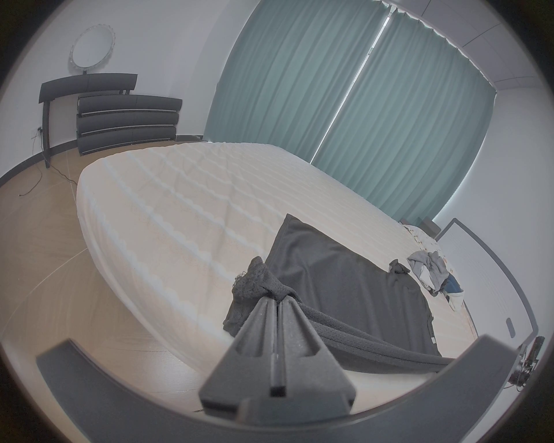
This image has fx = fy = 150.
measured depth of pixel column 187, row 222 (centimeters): 24.8
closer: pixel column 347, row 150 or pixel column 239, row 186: pixel column 239, row 186
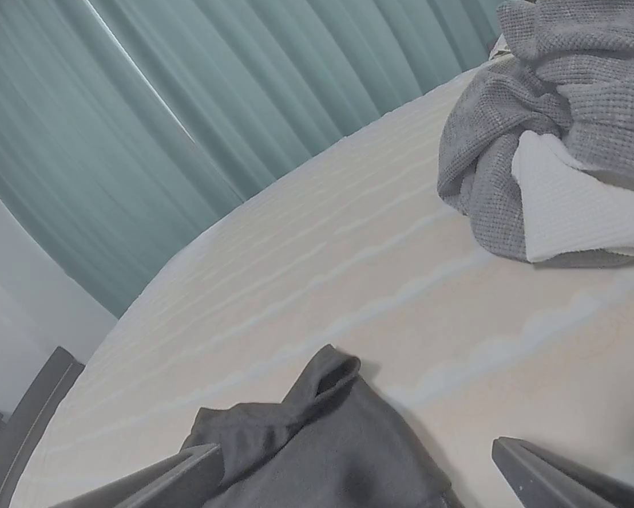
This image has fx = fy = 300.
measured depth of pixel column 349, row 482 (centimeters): 10.3
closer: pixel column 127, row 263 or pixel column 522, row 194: pixel column 522, row 194
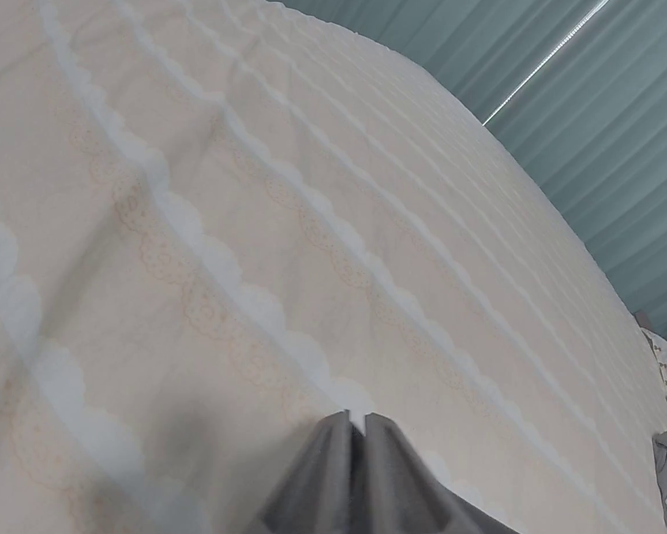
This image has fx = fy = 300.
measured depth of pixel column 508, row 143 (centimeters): 124.9
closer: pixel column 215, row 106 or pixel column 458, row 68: pixel column 215, row 106
